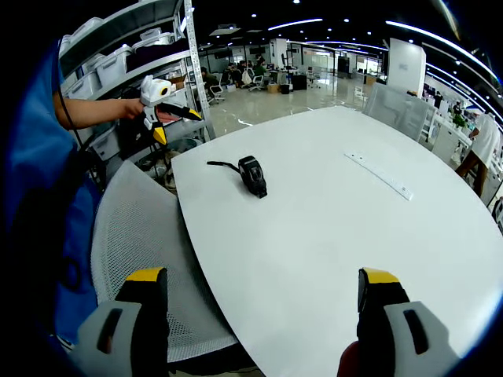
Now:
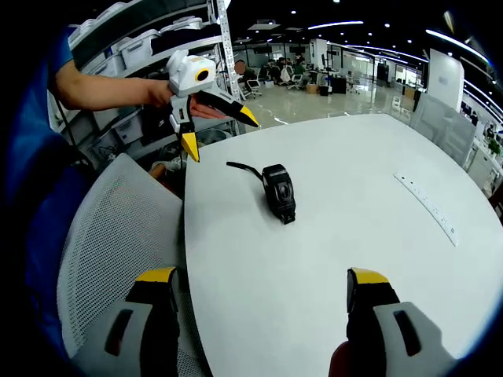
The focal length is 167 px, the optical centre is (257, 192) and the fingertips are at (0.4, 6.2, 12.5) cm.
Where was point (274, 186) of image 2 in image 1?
[249, 171]
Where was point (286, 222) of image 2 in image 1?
[260, 196]
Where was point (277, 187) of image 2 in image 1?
[251, 171]
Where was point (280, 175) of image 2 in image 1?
[252, 162]
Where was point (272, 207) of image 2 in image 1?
[249, 188]
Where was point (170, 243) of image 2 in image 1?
[174, 233]
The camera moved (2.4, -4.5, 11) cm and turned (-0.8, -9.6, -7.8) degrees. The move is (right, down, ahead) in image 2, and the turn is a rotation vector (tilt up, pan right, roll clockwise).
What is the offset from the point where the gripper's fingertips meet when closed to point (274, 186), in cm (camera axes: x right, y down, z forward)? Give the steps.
In image 1: (249, 171)
Lens distortion: small
Without the rotation = (249, 171) rotated by (0.8, 9.6, 7.8) degrees = (280, 169)
Parallax in y = 169 - 186 = -17 px
Pixels from centre = 169 - 192 = -23 px
Depth = (focal length × move down - pixels from centre × move ahead) / parallax = (167 × (-4.5) - (-23) × 11) / (-17) = (-751.5 - (-253)) / (-17) = -498.5 / (-17) = 29.3 cm
Right of the camera = (x - centre x) × depth / focal length = (274 - 257) × 29.3 / 167 = 3.0 cm
Down from the camera = (y - centre y) × depth / focal length = (186 - 192) × 29.3 / 167 = -1.1 cm
From the fingertips = (right, down, depth) - fingertips = (3.0, -1.1, 29.3) - (0.4, 6.2, 12.5) = (2.6, -7.3, 16.8) cm
Between the fingers? no
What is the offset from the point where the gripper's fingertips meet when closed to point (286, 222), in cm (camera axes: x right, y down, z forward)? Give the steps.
In image 1: (260, 196)
Lens distortion: small
Without the rotation = (260, 196) rotated by (0.8, 9.6, 7.8) degrees = (288, 196)
Parallax in y = 196 - 222 = -26 px
Pixels from centre = 196 - 192 = 4 px
Depth = (focal length × move down - pixels from centre × move ahead) / parallax = (167 × (-4.5) - 4 × 11) / (-26) = (-751.5 - 44) / (-26) = -795.5 / (-26) = 30.6 cm
Right of the camera = (x - centre x) × depth / focal length = (286 - 257) × 30.6 / 167 = 5.3 cm
Down from the camera = (y - centre y) × depth / focal length = (222 - 192) × 30.6 / 167 = 5.5 cm
From the fingertips = (right, down, depth) - fingertips = (5.3, 5.5, 30.6) - (0.4, 6.2, 12.5) = (4.9, -0.7, 18.1) cm
Between the fingers? no
